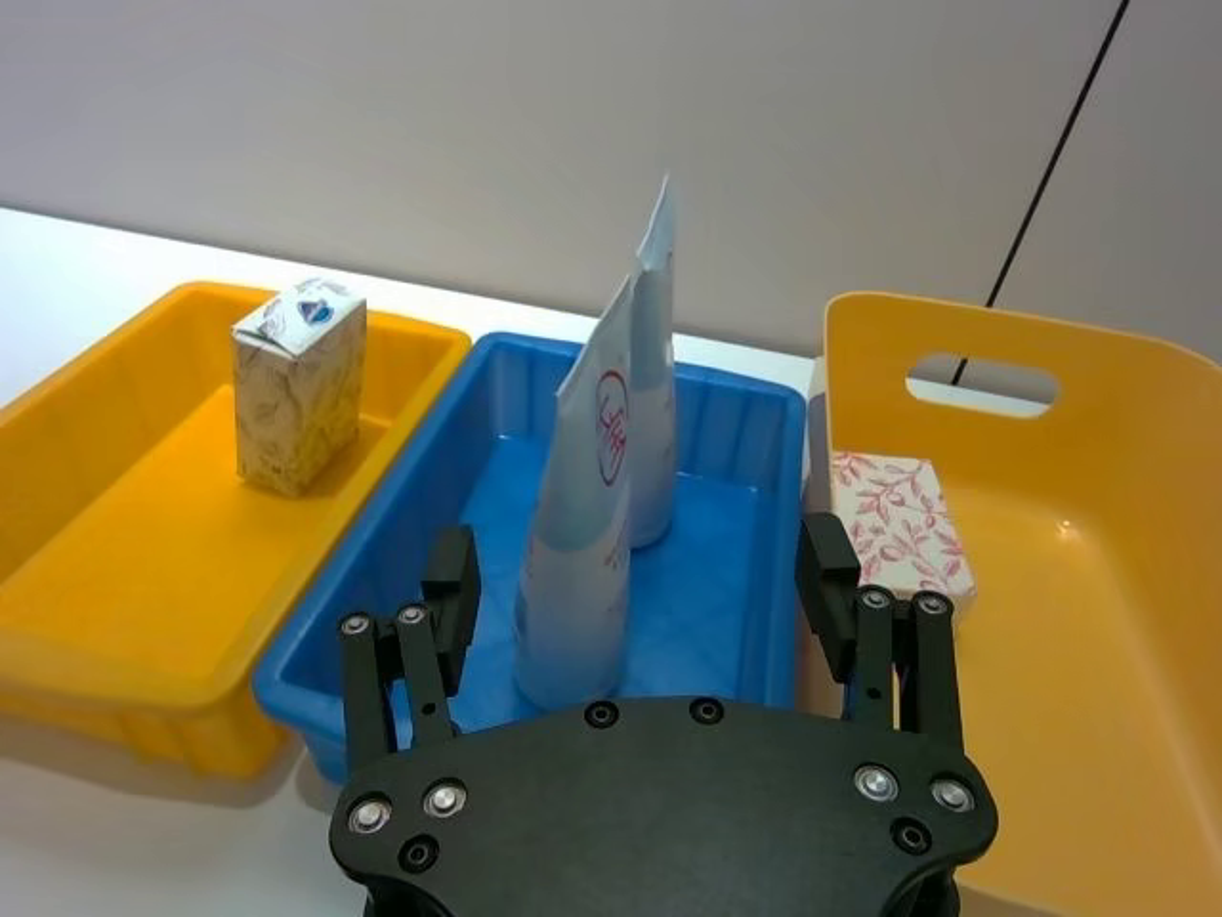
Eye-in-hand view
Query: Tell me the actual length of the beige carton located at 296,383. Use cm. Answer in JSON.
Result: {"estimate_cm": 10.9}
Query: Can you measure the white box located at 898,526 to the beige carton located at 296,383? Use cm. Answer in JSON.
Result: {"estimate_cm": 30.1}
